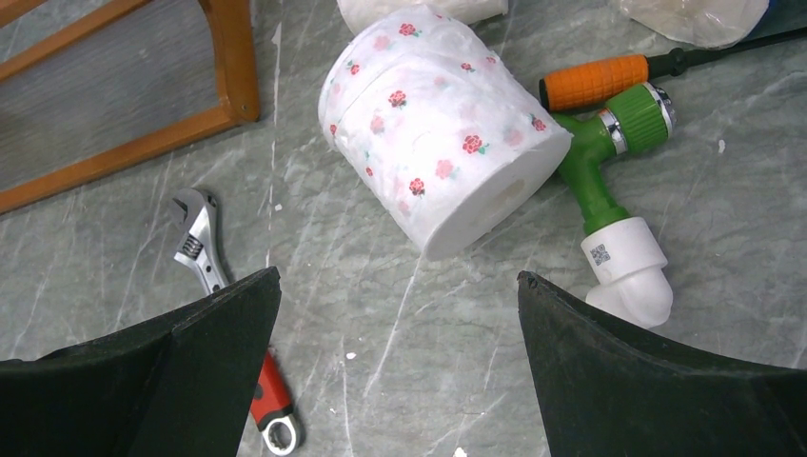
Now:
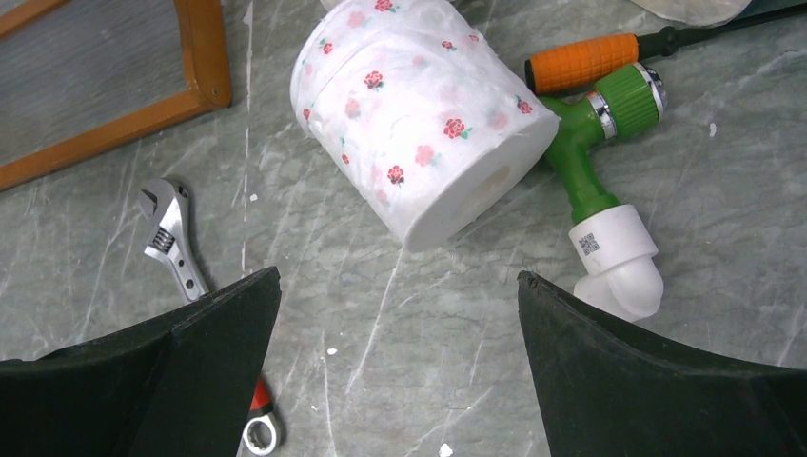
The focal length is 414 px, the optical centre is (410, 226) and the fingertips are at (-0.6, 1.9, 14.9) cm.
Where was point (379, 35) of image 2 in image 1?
[403, 58]
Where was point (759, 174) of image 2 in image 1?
[768, 189]
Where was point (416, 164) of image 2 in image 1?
[436, 177]
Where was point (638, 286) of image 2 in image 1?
[647, 295]
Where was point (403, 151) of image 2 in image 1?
[425, 165]
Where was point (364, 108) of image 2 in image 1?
[388, 124]
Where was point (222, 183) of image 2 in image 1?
[248, 193]
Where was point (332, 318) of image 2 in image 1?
[351, 323]
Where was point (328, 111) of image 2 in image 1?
[354, 127]
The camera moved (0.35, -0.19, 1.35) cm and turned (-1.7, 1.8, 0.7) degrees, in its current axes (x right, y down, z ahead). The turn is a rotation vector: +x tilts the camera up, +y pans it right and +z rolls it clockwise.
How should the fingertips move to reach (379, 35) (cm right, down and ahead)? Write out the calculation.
In image 1: (403, 58)
Lens distortion: small
Corrected for the turn = (403, 58) rotated by (1.7, -1.8, -0.7) degrees = (388, 43)
Parallax in x = 388 − 379 = 9 px, too small to triangulate
Depth by eye ≈ 20.5 cm
Right of the camera = (x − centre x) × depth / focal length = (379 − 410) × 20.5 / 414 = -1.5 cm
Down from the camera = (y − centre y) × depth / focal length = (35 − 226) × 20.5 / 414 = -9.5 cm
From the fingertips = (right, down, depth) − fingertips = (-1.5, -9.5, 20.5) − (-0.6, 1.9, 14.9) = (-0.9, -11.4, 5.6) cm
Between the fingers? no
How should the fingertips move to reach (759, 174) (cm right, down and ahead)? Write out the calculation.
In image 1: (768, 189)
Lens distortion: small
Corrected for the turn = (768, 189) rotated by (1.7, -1.8, -0.7) degrees = (746, 174)
Parallax in x = 746 − 759 = -13 px
Pixels from centre = 746 − 410 = 336 px
Depth = (focal length × move right − pixels from centre × move ahead) / parallax = (414 × 0.35 − 336 × 1.35) / (-13) = (144.9 − 453.6) / (-13) = -308.7 / (-13) = 23.7 cm
Right of the camera ≈ 20.2 cm
Down from the camera ≈ -3.0 cm
From the fingertips = (right, down, depth) − fingertips = (20.2, -3.0, 23.7) − (-0.6, 1.9, 14.9) = (20.8, -4.9, 8.8) cm
Between the fingers? no
